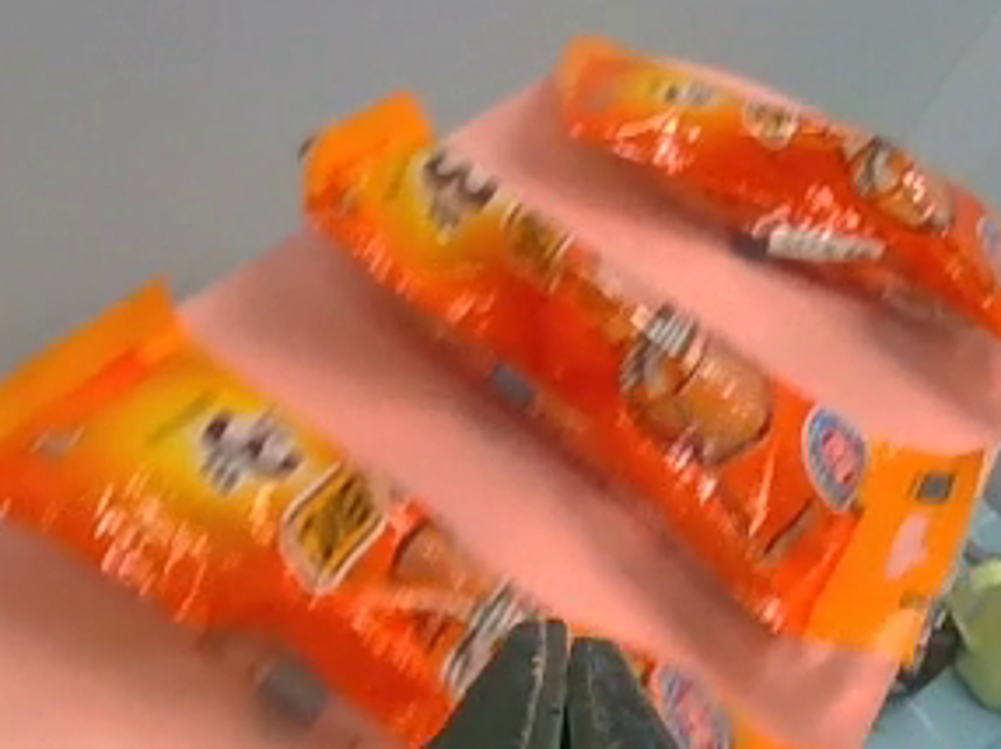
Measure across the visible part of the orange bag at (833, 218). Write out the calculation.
True size ≈ 4.1 cm
Edge pixels: (812, 273), (865, 136)
Size in the image = √((865 - 812)² + (273 - 136)²) = 147 px
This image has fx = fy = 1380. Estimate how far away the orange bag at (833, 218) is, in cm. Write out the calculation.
Depth = focal length · true size / size in the image = 1380 · 4.1 / 147 = 38.5 cm
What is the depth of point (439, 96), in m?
0.617
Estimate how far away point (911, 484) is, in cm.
32.2
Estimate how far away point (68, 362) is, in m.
0.248
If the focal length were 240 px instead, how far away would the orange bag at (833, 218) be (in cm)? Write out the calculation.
Depth = focal length · true size / size in the image = 240 · 4.1 / 147 = 6.7 cm
